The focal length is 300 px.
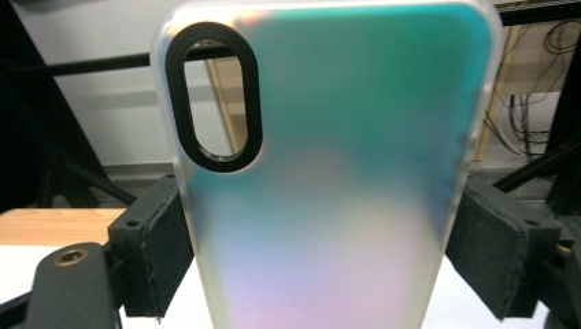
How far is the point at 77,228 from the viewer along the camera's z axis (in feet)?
1.524

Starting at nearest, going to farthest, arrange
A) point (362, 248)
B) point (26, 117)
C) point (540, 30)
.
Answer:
point (362, 248) → point (540, 30) → point (26, 117)

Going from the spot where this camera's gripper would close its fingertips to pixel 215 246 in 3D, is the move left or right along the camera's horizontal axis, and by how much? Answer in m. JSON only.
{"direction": "left", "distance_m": 0.030}

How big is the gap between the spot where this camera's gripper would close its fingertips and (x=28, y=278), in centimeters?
45.0

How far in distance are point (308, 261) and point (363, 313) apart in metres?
0.029

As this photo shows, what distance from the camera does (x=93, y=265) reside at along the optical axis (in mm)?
58

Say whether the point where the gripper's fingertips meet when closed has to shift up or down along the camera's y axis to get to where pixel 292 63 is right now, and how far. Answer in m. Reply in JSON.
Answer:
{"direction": "up", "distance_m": 0.027}

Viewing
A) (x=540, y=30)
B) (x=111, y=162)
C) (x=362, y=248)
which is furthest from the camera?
(x=111, y=162)

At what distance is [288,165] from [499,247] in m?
0.054

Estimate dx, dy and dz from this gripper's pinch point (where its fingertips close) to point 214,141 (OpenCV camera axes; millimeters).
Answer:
(-395, -120, 1413)

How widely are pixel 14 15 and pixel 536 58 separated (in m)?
1.898

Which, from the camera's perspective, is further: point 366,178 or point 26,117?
point 26,117

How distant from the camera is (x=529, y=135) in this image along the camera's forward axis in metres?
1.300

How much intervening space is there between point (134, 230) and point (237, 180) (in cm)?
2.5

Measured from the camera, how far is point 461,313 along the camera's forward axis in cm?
26.3

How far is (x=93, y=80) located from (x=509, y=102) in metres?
1.856

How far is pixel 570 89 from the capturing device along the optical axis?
90.9 cm

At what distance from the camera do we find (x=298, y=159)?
0.070 meters

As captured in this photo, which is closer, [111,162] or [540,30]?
[540,30]

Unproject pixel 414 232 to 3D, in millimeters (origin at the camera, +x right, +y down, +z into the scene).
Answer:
(34, 18, 80)

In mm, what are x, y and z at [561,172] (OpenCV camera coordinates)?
(957, 29, 1044)

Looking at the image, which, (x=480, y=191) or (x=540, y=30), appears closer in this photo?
(x=480, y=191)

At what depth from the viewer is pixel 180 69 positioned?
6.2 centimetres

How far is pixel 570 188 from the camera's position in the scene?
103.2 cm

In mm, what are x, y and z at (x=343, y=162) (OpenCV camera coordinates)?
(13, 0, 71)

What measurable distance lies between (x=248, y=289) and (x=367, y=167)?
0.174 feet

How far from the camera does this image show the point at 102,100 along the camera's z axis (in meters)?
1.473
